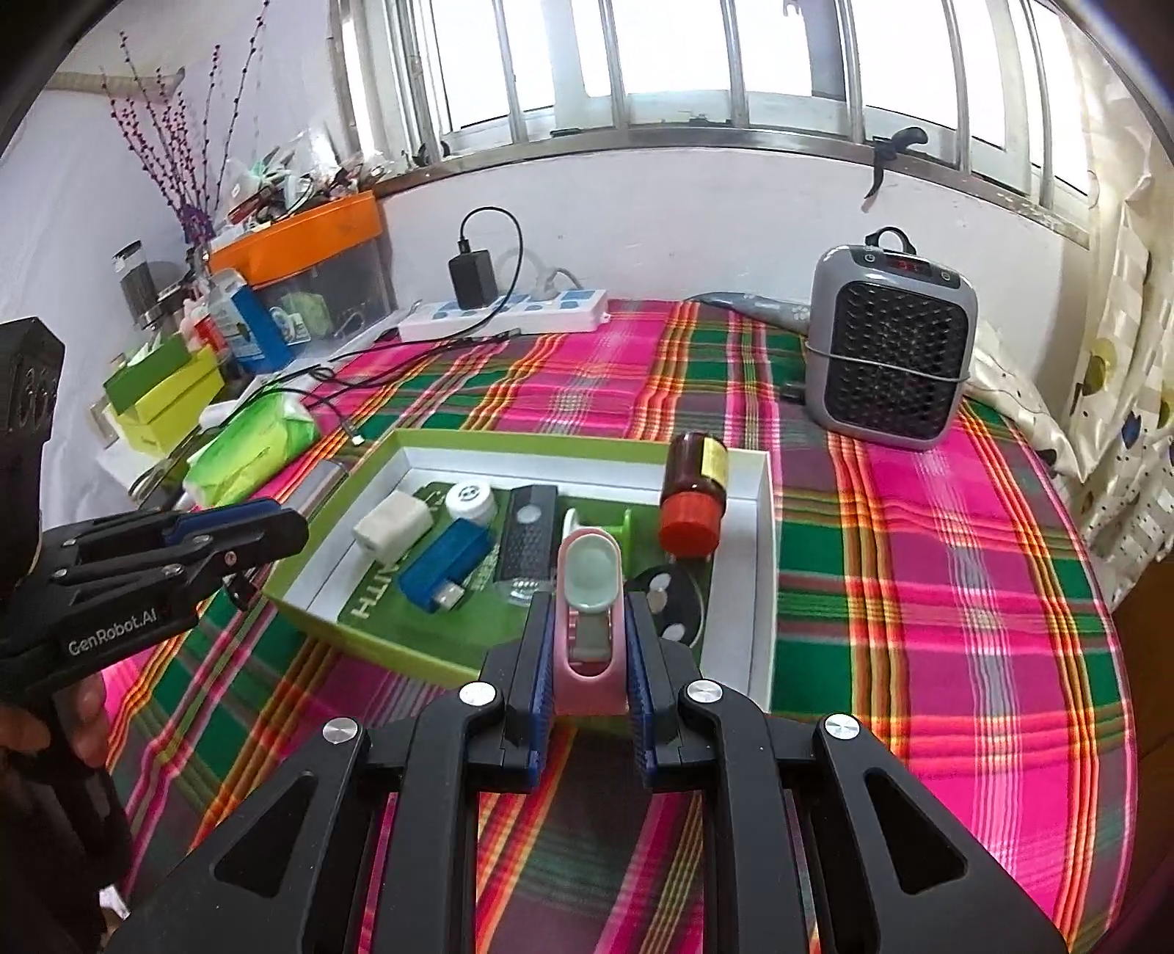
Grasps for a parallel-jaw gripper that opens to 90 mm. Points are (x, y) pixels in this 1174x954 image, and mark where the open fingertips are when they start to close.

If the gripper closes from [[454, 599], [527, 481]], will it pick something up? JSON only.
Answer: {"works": false, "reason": "finger_hits_object"}

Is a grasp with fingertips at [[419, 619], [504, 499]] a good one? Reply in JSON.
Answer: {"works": true}

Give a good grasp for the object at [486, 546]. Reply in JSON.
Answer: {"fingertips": [[415, 618], [499, 498]]}

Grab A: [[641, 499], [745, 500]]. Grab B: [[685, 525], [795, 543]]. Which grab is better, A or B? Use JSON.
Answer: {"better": "A", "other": "finger_hits_object"}

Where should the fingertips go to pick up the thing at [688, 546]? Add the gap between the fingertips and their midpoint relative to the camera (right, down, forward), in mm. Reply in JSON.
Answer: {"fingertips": [[641, 509], [745, 520]], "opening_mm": 52, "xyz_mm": [53, 11, 215]}

